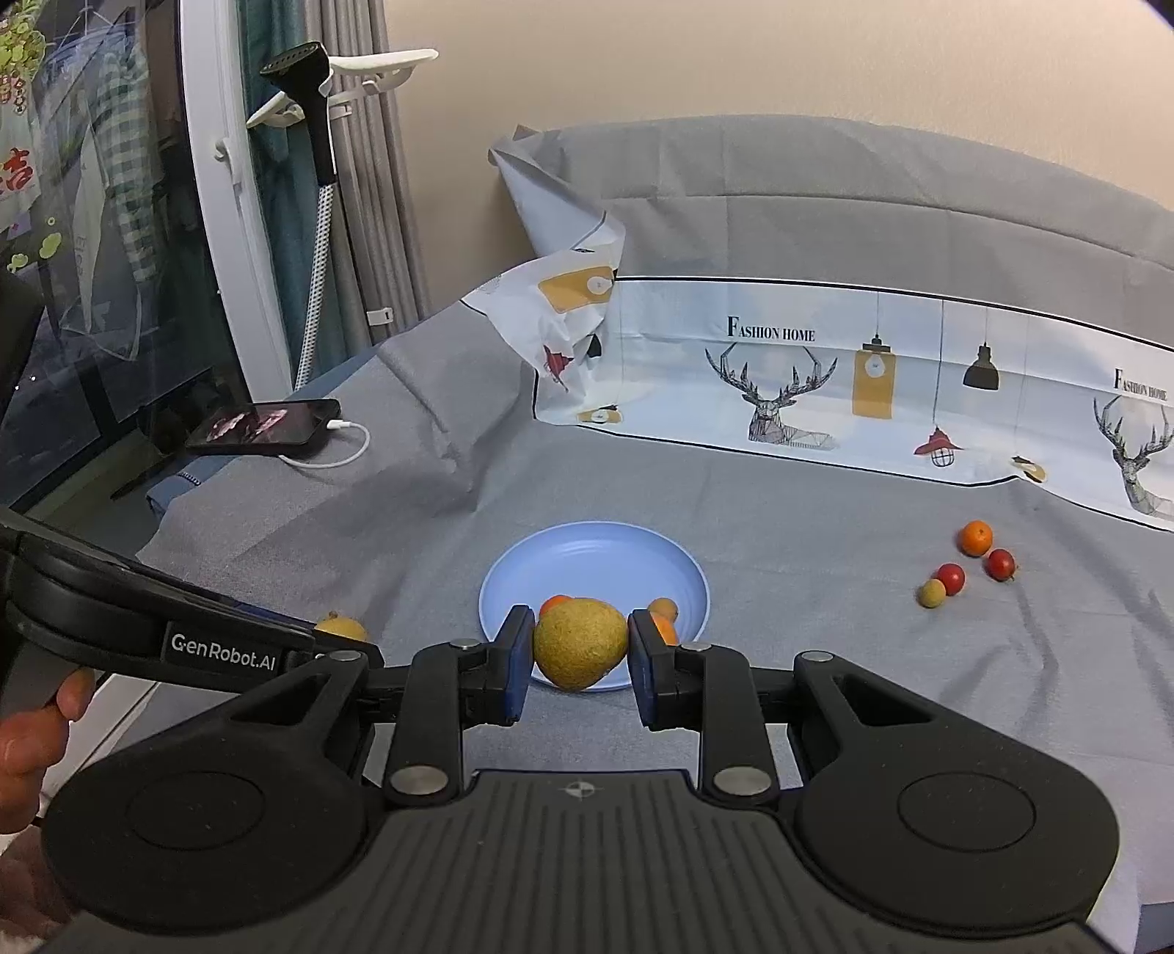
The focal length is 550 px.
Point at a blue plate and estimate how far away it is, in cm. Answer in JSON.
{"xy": [621, 564], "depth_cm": 51.3}
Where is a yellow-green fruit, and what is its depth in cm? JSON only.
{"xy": [580, 637], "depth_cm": 12.5}
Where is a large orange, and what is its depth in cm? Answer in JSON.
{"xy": [976, 538], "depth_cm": 46.6}
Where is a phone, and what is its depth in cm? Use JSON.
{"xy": [291, 428], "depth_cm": 44.0}
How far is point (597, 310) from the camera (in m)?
0.784
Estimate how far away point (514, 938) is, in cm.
3.5
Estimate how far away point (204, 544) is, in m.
0.347
